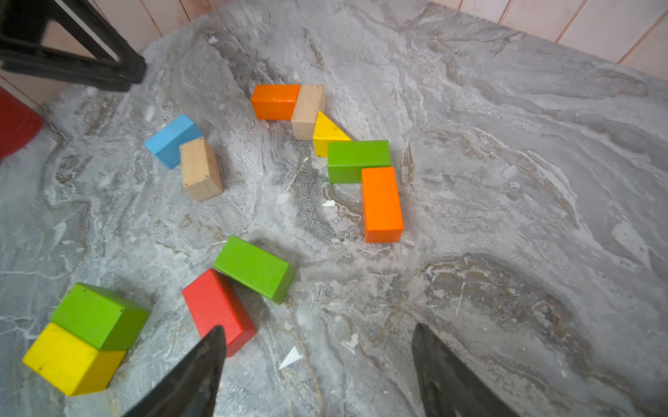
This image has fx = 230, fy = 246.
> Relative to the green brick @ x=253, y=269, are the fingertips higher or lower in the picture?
lower
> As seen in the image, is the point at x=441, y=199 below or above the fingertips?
above
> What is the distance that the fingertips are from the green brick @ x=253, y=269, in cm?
10.8 cm
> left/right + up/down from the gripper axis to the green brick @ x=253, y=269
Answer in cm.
left by 5.6 cm and down by 4.0 cm
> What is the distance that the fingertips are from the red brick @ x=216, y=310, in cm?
11.7 cm
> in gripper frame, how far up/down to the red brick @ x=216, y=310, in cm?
down by 5.9 cm
